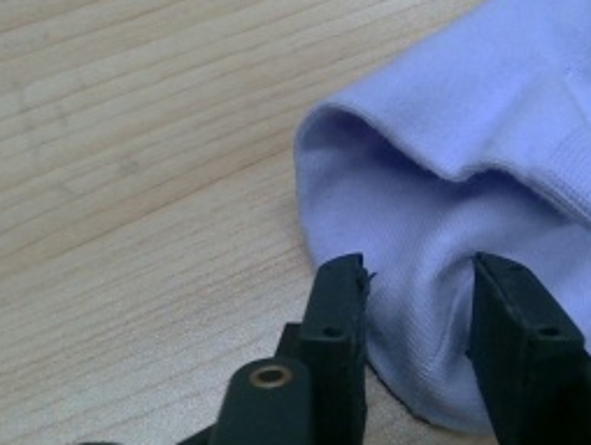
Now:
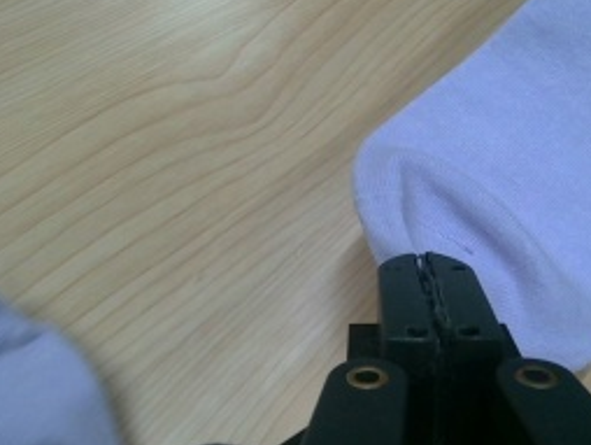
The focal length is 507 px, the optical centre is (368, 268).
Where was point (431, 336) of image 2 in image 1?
on the gripper
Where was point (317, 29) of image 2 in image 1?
out of view
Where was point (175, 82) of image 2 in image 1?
out of view
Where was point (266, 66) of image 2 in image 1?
out of view
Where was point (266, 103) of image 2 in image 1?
out of view
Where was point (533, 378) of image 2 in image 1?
on the gripper
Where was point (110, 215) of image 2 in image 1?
out of view
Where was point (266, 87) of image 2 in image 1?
out of view
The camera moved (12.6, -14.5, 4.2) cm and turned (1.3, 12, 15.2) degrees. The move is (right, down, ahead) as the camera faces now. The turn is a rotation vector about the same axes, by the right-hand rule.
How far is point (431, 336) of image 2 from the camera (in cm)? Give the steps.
Same point in image 1: it moves with the camera, so can't triangulate
Estimated depth ≈ 7.9 cm
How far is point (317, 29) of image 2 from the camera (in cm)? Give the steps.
Same point in image 1: out of view, so can't triangulate
Estimated depth ≈ 20.2 cm
